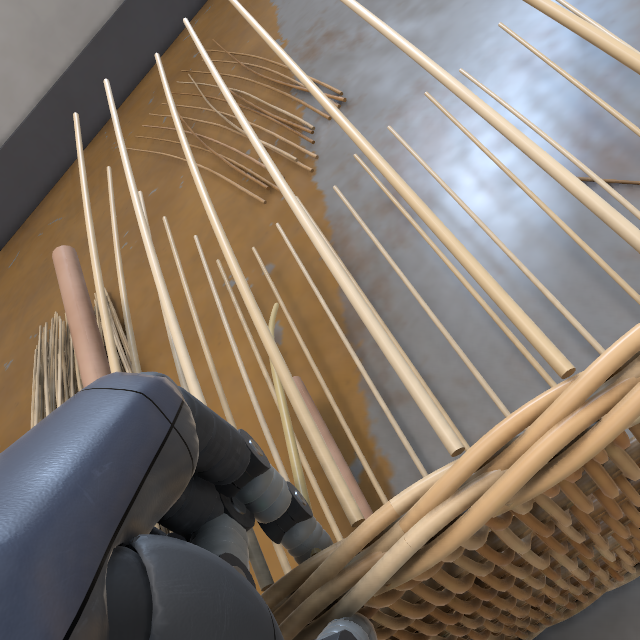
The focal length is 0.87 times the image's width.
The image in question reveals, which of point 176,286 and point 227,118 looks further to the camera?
point 227,118

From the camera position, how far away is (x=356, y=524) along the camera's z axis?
6.92 inches

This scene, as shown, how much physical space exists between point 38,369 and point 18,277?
2.098ft

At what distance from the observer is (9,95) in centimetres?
148.7

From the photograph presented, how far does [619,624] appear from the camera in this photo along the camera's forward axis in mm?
349

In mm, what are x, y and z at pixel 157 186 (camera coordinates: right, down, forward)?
(-333, -274, 1156)

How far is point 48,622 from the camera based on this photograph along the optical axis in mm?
71

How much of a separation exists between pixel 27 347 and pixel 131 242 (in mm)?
301

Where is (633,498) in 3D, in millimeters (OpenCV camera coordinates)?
(115, 65, 206)

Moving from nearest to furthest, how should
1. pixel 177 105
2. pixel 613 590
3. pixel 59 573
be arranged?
pixel 59 573, pixel 613 590, pixel 177 105

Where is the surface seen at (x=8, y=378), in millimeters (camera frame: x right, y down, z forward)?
(-607, 114, 1099)

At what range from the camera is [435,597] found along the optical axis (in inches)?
7.66

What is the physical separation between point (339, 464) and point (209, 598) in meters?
0.391

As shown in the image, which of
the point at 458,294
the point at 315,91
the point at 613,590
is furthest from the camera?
the point at 458,294

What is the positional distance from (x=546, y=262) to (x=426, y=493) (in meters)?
0.408

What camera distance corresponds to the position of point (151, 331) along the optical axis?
86.9 cm

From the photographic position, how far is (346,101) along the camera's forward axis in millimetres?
881

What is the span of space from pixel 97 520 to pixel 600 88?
65.3 centimetres

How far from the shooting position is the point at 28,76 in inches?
58.89

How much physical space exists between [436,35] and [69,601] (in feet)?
2.954

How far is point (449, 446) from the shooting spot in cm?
16.7

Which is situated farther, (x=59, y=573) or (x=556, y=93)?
(x=556, y=93)

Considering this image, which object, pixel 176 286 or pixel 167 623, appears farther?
pixel 176 286
